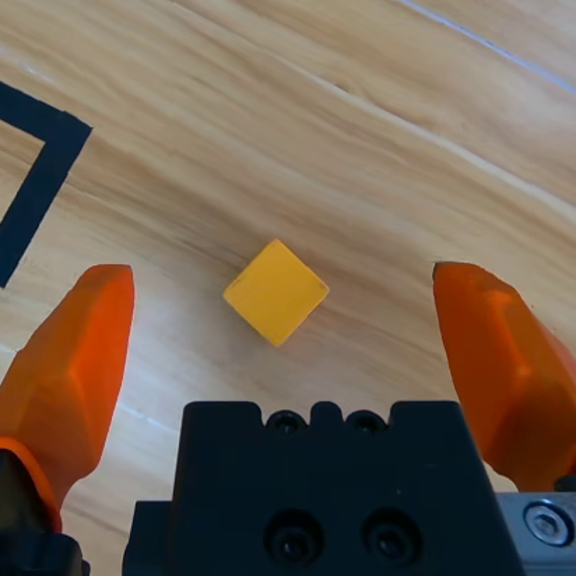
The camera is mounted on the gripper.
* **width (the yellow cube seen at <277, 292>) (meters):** 0.04
